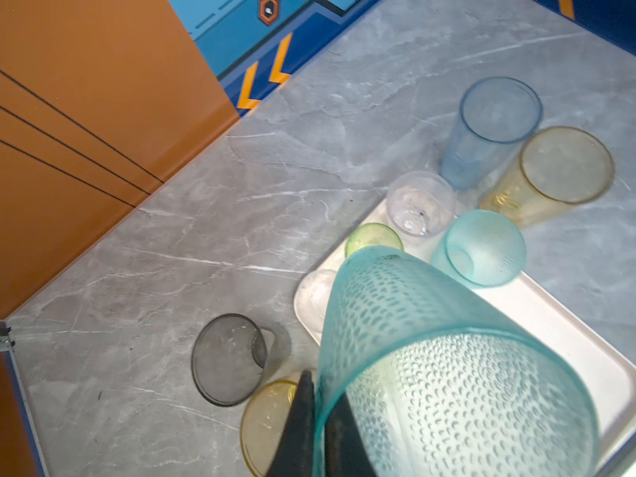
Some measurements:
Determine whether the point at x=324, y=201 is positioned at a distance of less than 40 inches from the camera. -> Yes
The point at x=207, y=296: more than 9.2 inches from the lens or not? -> Yes
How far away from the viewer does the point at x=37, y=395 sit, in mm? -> Approx. 458 millimetres
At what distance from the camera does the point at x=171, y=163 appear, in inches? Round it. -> Approx. 21 inches
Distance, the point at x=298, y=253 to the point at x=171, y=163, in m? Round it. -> Approx. 0.32 metres
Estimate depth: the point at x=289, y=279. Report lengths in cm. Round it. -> Approx. 43 centimetres
